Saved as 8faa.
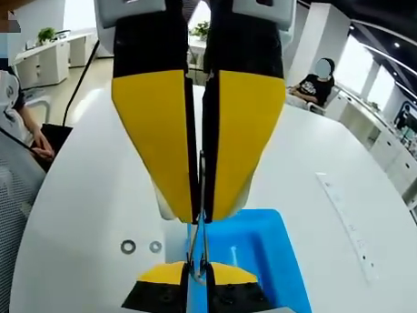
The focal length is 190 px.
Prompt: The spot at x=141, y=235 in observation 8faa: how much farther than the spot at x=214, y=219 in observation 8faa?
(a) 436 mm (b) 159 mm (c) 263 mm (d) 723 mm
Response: b

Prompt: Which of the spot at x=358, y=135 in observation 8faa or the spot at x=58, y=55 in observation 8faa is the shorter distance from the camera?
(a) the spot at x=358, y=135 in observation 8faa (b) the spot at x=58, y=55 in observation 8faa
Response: b

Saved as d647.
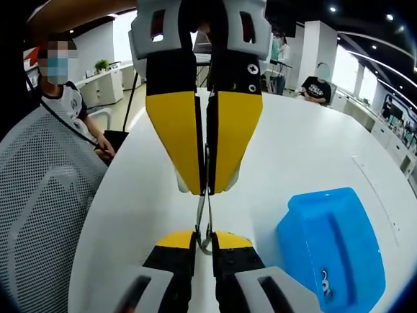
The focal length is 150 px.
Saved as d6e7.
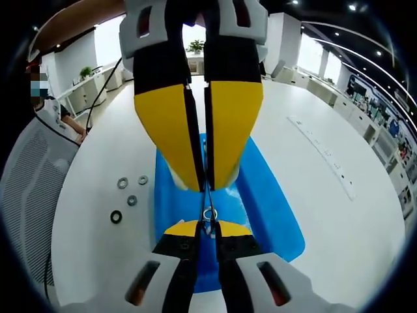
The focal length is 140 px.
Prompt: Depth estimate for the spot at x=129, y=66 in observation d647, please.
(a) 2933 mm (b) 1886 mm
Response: a

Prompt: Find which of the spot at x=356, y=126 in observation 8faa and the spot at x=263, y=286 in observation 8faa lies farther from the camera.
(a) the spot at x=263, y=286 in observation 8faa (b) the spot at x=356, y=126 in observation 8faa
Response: b

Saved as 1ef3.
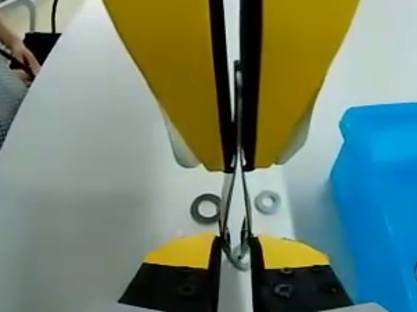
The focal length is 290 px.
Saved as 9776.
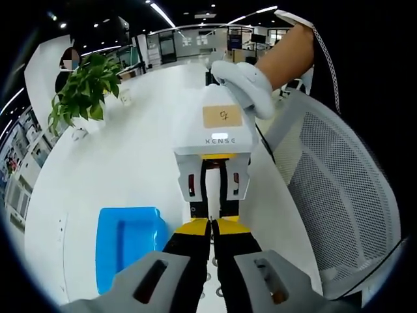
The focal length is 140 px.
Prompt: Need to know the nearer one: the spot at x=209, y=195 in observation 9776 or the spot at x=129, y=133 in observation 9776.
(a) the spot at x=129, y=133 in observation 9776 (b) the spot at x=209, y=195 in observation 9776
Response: b

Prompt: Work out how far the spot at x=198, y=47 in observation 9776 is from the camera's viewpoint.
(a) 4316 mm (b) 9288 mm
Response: a

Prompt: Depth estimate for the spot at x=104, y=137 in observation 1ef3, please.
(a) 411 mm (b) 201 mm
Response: b

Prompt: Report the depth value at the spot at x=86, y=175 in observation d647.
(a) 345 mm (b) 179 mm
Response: b

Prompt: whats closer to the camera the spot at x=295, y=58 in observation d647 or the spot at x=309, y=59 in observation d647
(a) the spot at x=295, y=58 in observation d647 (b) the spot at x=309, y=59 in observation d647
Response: b

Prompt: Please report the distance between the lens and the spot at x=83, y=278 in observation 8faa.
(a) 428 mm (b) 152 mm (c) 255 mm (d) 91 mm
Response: b

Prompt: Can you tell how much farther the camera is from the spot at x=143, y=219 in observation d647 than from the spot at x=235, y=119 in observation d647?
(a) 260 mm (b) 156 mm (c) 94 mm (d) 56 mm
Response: c

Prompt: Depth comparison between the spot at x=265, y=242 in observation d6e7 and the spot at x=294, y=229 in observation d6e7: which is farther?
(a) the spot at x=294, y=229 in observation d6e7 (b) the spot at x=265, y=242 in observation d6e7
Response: b

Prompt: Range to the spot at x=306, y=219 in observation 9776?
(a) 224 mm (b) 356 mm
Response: a

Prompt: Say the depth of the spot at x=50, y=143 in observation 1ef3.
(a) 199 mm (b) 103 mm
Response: a

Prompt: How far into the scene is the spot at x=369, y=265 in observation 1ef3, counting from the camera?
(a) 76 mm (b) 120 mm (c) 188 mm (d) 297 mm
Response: b

